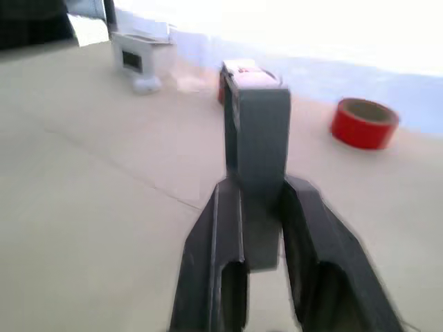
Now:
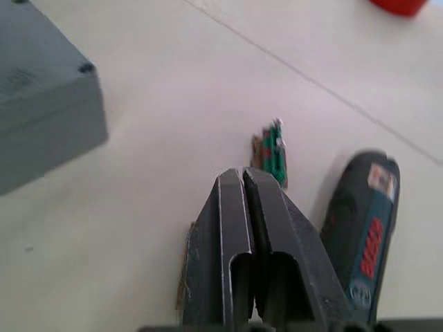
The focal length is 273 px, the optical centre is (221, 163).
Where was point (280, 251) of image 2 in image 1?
on the gripper
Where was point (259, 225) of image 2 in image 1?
on the gripper
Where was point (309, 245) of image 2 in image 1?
on the gripper
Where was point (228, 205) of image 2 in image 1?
on the gripper
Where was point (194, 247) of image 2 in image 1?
on the gripper
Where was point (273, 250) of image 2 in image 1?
on the gripper
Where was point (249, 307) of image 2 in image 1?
on the gripper
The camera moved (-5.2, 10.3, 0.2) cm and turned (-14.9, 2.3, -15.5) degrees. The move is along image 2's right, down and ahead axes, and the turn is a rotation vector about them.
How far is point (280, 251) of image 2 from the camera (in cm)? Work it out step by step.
Same point in image 1: it moves with the camera, so can't triangulate
Depth ~ 5.8 cm
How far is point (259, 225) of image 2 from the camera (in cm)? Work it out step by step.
Same point in image 1: it moves with the camera, so can't triangulate
Depth ~ 6.5 cm
